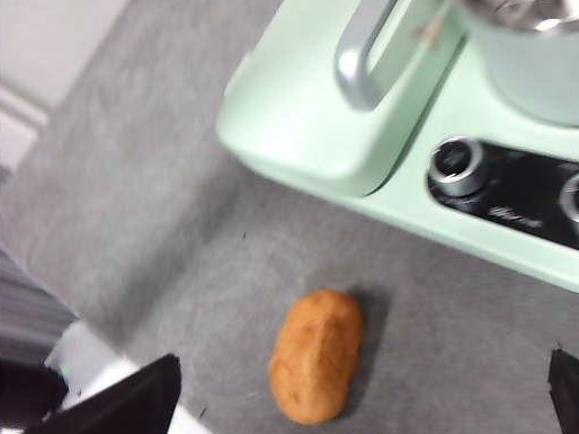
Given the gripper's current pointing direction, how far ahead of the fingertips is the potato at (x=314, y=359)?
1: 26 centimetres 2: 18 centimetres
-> 2
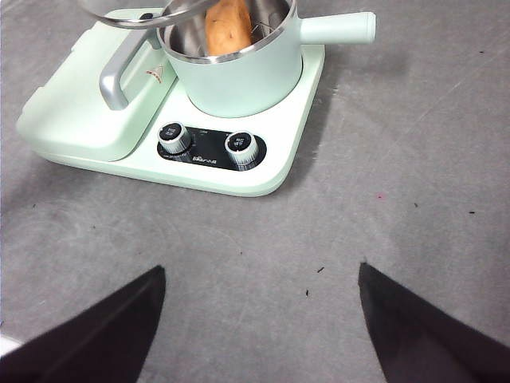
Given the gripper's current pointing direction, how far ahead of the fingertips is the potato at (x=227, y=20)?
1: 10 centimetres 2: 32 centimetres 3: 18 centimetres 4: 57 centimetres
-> 2
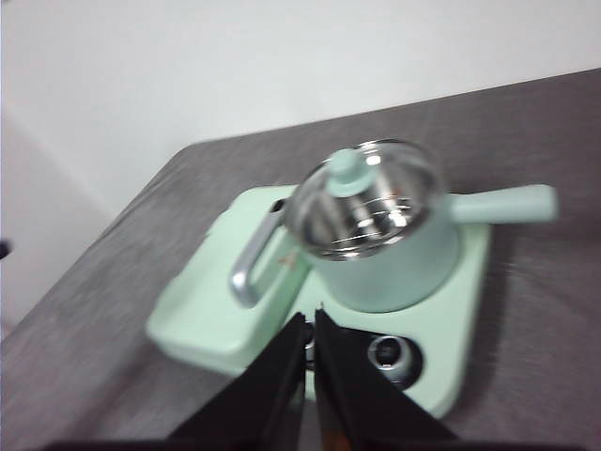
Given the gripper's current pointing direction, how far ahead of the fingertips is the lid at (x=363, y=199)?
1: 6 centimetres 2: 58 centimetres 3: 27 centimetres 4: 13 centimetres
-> 3
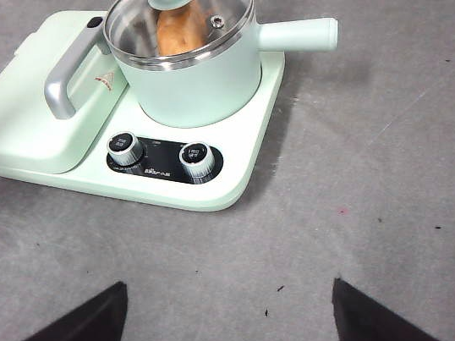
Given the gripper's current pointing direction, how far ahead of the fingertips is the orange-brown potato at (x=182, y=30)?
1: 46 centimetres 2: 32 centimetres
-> 2
